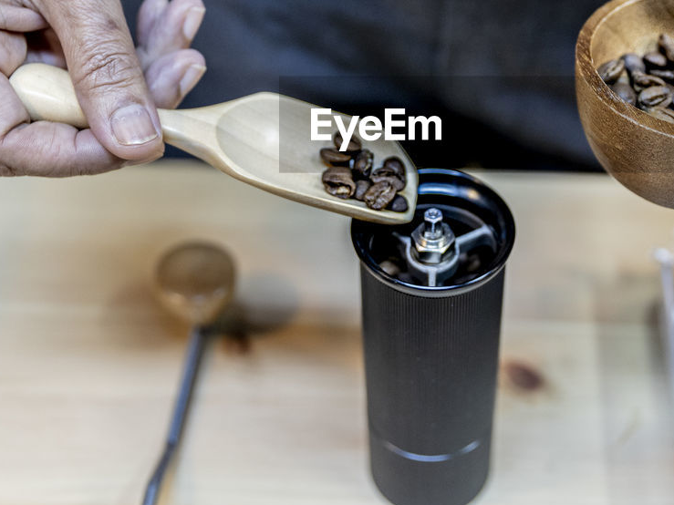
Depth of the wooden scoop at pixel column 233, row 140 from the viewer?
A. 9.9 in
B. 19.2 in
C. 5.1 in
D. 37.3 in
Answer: B
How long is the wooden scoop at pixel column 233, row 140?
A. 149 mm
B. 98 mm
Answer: A
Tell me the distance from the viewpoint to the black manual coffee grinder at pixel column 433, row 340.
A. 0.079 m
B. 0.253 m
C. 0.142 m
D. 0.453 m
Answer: D
